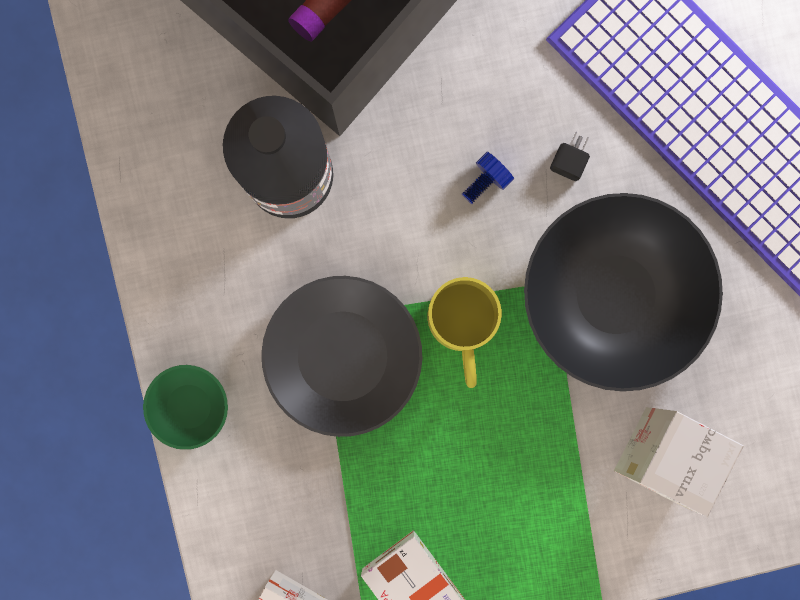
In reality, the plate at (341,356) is 0.5 ft wide.
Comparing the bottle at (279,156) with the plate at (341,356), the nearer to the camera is the bottle.
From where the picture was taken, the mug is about 6.1 ft away.
